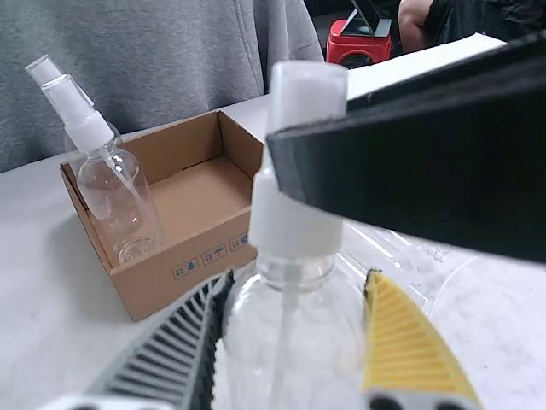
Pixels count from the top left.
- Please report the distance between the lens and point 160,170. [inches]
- 15.7 in.
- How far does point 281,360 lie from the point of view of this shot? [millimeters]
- 100 mm.
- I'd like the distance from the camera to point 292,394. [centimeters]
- 10.1 cm.
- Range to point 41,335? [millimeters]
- 276 mm.
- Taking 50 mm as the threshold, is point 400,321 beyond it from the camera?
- Yes.
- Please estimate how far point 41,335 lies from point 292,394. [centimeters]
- 24.8 cm.
